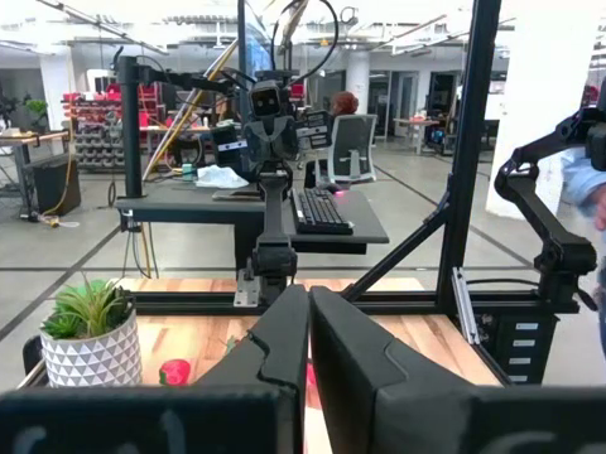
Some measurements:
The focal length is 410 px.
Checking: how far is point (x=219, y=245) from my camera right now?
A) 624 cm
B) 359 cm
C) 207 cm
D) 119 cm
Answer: B) 359 cm
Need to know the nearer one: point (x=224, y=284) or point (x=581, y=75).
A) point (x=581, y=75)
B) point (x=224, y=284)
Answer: B) point (x=224, y=284)
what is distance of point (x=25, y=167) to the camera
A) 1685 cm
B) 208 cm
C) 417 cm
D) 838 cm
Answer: C) 417 cm
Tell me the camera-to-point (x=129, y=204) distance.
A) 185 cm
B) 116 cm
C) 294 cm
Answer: B) 116 cm
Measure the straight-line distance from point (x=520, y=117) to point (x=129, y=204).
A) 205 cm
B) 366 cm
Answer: B) 366 cm
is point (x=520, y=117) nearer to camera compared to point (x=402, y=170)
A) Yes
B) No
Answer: A) Yes
